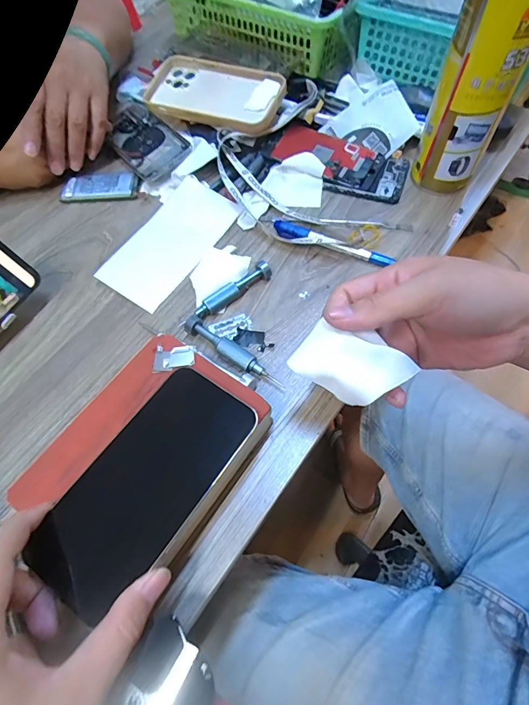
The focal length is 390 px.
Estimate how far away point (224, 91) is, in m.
0.46
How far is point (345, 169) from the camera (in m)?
0.44
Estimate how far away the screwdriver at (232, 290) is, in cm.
36.9
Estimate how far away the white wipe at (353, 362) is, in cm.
26.0
